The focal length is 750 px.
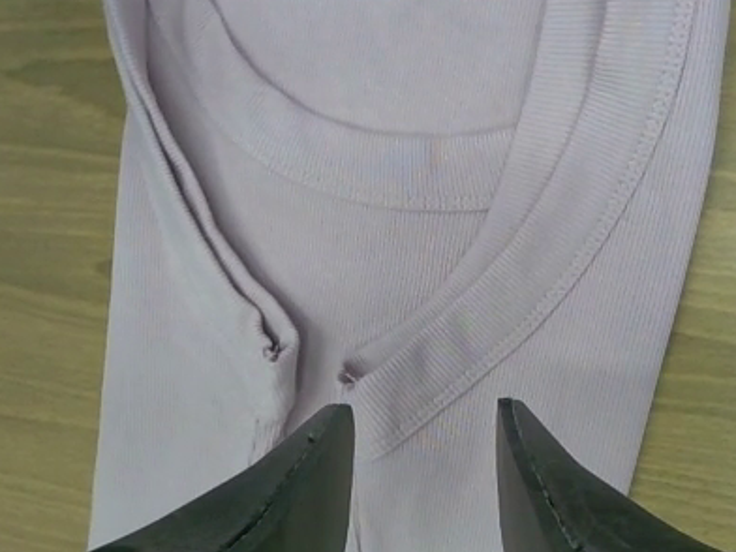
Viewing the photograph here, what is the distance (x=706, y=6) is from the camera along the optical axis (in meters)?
0.20

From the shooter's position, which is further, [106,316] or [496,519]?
[106,316]

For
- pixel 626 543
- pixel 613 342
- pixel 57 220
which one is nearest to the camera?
pixel 626 543

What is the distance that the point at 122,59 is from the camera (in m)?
0.27

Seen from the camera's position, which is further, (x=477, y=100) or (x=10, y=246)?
(x=10, y=246)

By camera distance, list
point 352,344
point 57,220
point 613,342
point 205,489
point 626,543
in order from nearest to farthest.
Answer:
point 626,543 < point 613,342 < point 352,344 < point 205,489 < point 57,220

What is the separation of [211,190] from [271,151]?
0.03m

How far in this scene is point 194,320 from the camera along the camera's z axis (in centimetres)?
28.2

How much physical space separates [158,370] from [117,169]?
78 mm

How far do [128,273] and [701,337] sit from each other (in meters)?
0.21

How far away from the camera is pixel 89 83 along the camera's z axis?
0.991 feet

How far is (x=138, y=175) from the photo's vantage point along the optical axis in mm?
293

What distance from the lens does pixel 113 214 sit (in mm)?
298

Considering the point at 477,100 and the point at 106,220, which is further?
the point at 106,220

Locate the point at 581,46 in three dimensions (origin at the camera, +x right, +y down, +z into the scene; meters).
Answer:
(0.064, -0.069, 0.221)

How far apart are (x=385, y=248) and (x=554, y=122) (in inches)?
2.73

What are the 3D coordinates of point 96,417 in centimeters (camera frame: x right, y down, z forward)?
(-10.9, 5.8, 31.0)

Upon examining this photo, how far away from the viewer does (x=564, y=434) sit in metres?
0.23

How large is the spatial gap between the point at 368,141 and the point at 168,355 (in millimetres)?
112

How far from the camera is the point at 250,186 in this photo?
10.76 inches

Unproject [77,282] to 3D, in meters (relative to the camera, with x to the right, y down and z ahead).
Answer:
(-0.115, 0.003, 0.309)

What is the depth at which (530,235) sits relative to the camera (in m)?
0.23

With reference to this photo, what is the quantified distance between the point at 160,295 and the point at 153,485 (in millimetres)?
75
